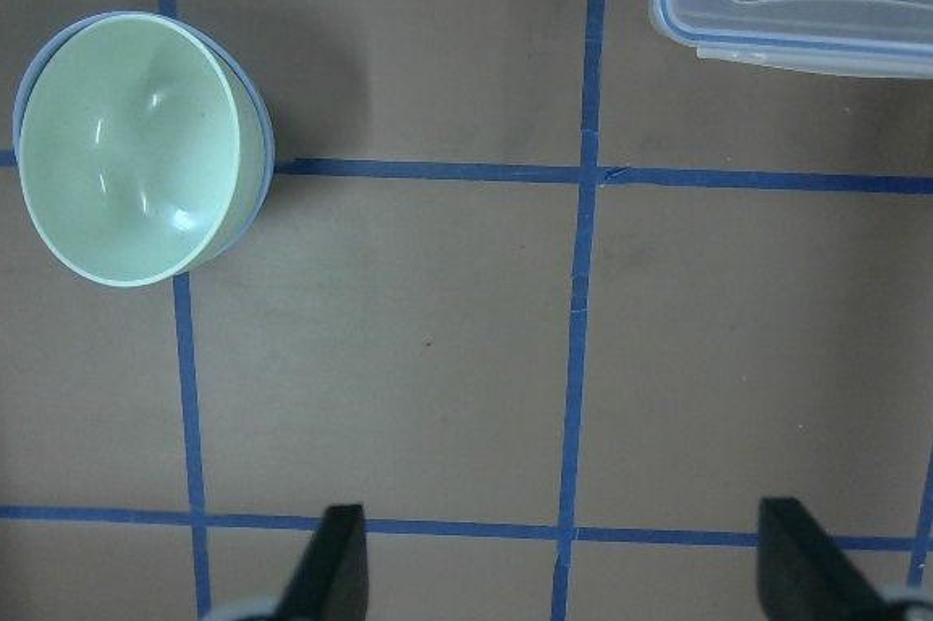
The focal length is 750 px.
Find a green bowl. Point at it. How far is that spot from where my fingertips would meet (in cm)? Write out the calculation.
Where the fingertips would meet: pixel (560, 533), depth ≈ 16.0 cm
Green bowl: pixel (136, 144), depth ≈ 43.2 cm
Ahead = object depth - fingertip depth = 43.2 - 16.0 = 27.2 cm
Right of the fingertips ≈ -22.7 cm
Down from the fingertips ≈ -12.2 cm
Total distance = sqrt(ahead^2 + right^2 + down^2) = sqrt(27.2^2 + (-22.7)^2 + (-12.2)^2) = 37.5 cm
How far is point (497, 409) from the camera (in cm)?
47.5
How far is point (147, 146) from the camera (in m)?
0.434
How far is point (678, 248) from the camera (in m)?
0.448
